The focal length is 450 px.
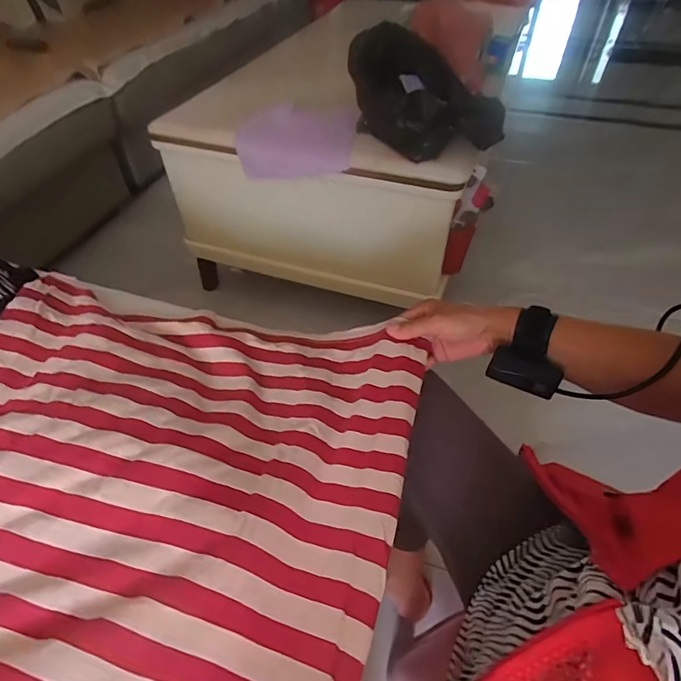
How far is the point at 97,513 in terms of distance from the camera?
0.391 m

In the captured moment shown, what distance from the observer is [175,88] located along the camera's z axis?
1616mm

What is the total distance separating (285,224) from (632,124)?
1.878 meters

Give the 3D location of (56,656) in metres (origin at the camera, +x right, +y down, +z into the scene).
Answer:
(-0.202, 0.225, 0.320)

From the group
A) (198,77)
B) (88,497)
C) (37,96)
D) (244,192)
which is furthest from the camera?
(198,77)

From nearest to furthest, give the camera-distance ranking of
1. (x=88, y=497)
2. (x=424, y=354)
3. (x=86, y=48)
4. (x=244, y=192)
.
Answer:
(x=88, y=497), (x=424, y=354), (x=244, y=192), (x=86, y=48)

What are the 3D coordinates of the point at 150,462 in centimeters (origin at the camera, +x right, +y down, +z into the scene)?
(-17.5, 11.3, 41.5)

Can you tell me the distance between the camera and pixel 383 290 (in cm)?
104.1

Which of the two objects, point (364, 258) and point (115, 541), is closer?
point (115, 541)

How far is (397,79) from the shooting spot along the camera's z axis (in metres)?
0.928

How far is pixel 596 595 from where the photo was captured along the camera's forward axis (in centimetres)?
26.9

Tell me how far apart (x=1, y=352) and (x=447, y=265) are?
2.782ft

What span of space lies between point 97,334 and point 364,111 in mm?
646

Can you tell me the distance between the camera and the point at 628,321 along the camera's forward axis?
1302 mm

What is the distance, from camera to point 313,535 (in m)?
0.421

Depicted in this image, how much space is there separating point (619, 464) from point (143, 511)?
0.814m

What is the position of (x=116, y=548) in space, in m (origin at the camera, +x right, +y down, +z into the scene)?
(-0.186, 0.173, 0.375)

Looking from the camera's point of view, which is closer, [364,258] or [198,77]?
[364,258]

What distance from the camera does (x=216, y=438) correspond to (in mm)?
446

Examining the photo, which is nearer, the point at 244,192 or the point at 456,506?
the point at 456,506

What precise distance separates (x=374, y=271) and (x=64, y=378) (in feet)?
2.423

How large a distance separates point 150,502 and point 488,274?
1202 mm

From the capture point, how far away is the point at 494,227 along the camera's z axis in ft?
4.402
